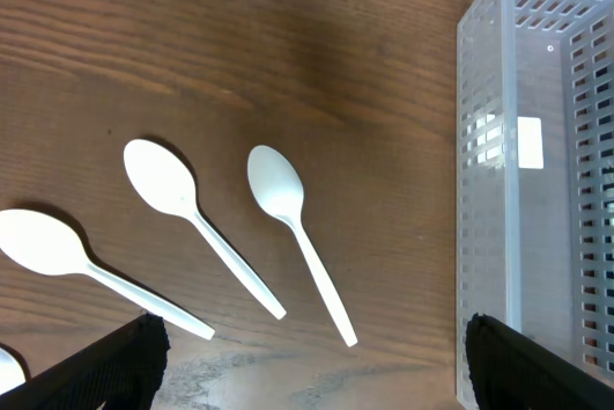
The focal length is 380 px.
fingertip-to-spoon at <36, 240> lateral offset = Left: 7.7 in
the spoon at <36, 240> depth from viewpoint = 10.3 in
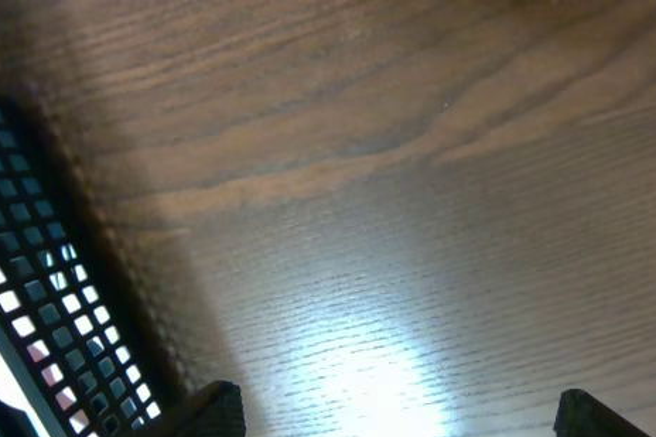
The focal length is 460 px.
fingertip-to-black basket at <37, 289> lateral offset = Left: 6.6 in
the black basket at <37, 289> depth from viewpoint = 8.3 in
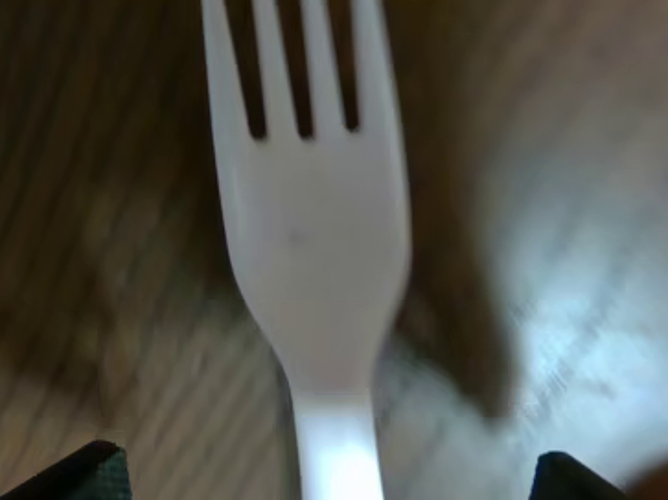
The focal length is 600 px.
the white fork at <313, 192> depth from viewpoint = 3.2 in
